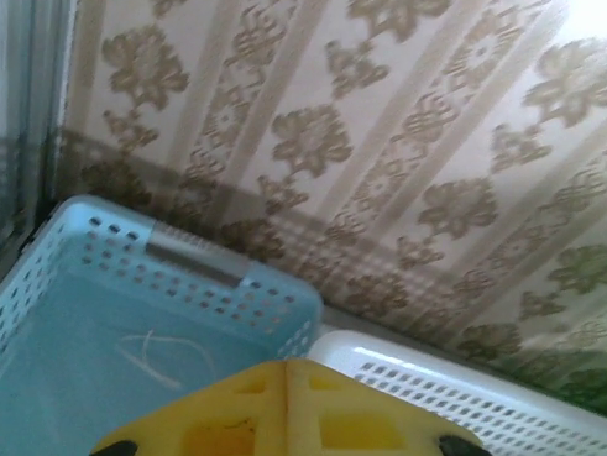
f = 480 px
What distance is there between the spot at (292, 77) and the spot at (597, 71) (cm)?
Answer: approximately 20.7 cm
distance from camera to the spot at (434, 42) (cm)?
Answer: approximately 32.4 cm
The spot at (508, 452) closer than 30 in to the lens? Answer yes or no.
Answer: yes
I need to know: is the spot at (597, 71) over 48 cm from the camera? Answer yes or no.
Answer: no
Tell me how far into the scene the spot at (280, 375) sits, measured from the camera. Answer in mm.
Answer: approximately 85 mm
